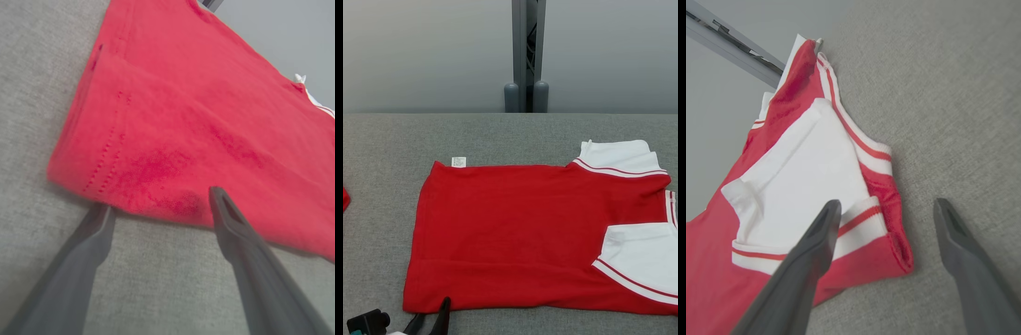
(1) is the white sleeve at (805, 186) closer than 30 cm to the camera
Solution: yes
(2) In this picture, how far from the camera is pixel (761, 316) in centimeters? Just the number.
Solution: 5.7
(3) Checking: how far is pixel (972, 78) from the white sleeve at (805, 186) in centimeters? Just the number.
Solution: 11.9
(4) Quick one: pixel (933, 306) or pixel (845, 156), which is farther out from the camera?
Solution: pixel (845, 156)
